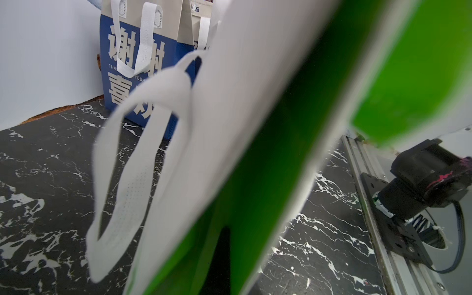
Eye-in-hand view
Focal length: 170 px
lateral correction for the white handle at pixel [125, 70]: left 20.8 cm
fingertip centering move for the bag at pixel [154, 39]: left 13.5 cm; up 11.1 cm
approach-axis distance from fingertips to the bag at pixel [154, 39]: 27.7 cm
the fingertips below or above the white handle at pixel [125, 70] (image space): below
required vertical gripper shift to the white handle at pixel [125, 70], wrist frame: up 6.3 cm
